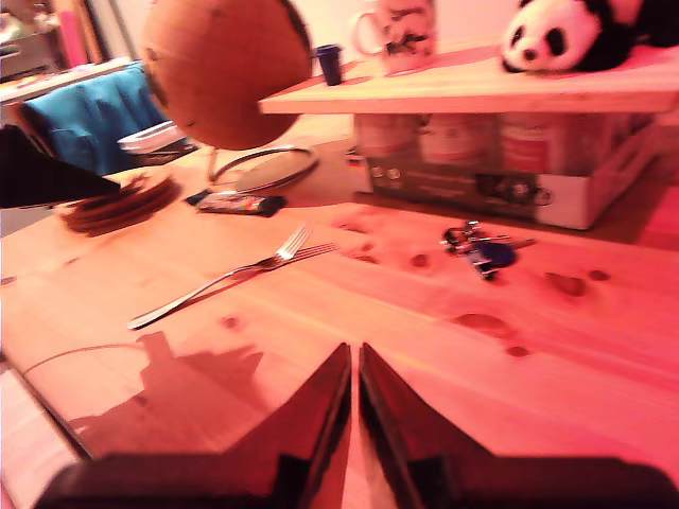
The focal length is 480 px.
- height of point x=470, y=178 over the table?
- Approximately 1.6 inches
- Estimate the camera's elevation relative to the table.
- Approximately 10.2 inches
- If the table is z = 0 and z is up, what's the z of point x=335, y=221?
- Approximately 0.0 inches
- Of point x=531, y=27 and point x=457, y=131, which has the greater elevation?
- Point x=531, y=27
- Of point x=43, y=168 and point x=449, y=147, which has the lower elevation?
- Point x=449, y=147
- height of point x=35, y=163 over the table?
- Approximately 7.3 inches
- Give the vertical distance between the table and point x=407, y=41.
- Approximately 6.9 inches
